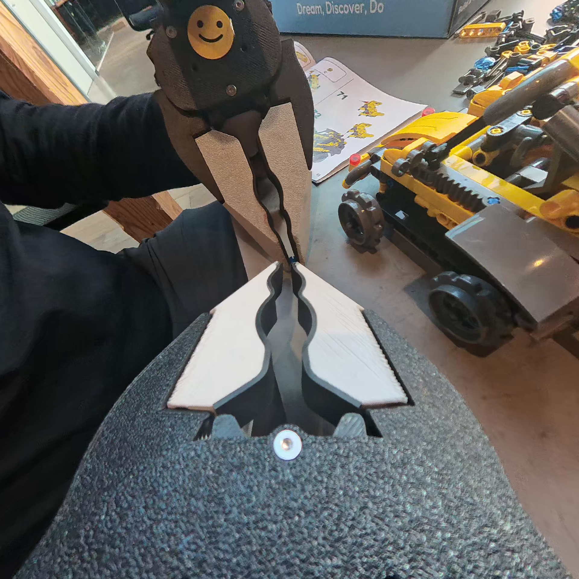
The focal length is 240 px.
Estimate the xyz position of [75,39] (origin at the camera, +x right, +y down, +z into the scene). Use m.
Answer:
(-3.672, -4.298, 4.169)

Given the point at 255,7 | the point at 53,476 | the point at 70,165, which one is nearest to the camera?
the point at 255,7

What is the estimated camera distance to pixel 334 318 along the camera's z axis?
0.304ft

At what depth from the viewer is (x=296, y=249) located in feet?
0.549

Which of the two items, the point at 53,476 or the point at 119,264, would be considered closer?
the point at 53,476

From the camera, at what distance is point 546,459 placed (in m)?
0.101

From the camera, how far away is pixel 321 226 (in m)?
0.195

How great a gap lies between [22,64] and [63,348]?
817 millimetres

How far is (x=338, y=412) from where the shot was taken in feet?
0.224

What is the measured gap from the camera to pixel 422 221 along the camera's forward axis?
144mm

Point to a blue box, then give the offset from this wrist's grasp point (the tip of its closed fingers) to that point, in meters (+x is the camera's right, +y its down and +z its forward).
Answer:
(360, 18), offset (0.093, -0.338, 0.163)

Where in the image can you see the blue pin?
(292,258)

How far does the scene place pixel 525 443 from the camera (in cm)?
10.5

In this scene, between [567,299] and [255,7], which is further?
[255,7]

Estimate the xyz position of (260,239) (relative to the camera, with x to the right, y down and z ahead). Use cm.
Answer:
(-2.0, -3.4, 16.8)

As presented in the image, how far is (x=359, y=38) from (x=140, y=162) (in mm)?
335

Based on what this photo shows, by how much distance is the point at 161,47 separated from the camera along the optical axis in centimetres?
13.7

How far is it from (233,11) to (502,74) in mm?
239

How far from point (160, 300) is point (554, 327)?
1.129ft

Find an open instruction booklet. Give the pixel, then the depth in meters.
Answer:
[360,125], 0.241 meters
